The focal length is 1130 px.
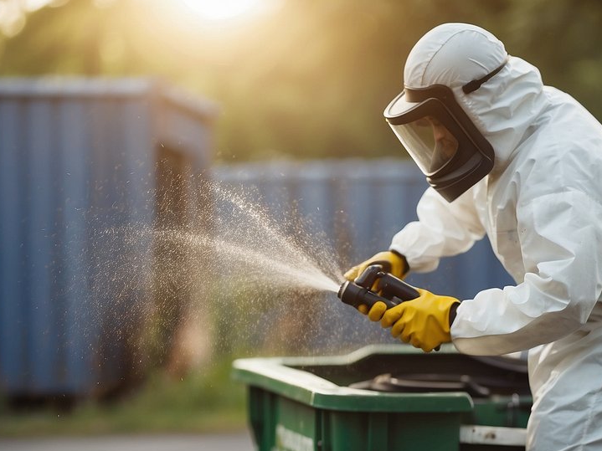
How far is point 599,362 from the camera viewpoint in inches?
112

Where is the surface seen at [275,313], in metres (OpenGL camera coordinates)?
(-0.20, -0.66, -8.48)

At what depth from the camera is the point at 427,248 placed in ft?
11.6

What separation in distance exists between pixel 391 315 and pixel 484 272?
8.76 m

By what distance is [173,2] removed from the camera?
22076 mm

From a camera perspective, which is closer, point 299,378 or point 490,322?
point 490,322

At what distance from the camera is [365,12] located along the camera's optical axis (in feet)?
61.1

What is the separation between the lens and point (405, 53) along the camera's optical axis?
18.9 m

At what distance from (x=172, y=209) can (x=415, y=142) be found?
119cm

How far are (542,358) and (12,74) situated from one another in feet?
60.4

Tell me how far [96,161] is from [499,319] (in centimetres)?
719

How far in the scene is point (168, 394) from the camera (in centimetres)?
959

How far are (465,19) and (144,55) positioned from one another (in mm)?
7385

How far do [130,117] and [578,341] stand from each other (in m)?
7.28

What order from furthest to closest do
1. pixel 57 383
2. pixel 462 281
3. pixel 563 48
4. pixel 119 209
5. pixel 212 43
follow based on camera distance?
pixel 212 43 → pixel 563 48 → pixel 462 281 → pixel 57 383 → pixel 119 209

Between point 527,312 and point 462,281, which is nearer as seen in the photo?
point 527,312

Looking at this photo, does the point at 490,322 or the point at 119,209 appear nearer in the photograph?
the point at 490,322

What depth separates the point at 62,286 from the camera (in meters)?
9.40

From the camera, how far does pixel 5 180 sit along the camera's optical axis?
9614 millimetres

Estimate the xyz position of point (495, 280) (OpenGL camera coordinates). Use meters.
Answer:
(1.98, -0.56, -11.49)

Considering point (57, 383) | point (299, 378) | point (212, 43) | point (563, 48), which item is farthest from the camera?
point (212, 43)

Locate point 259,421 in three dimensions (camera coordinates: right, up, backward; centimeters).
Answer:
(-14, -67, -382)

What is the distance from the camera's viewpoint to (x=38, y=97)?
963 centimetres
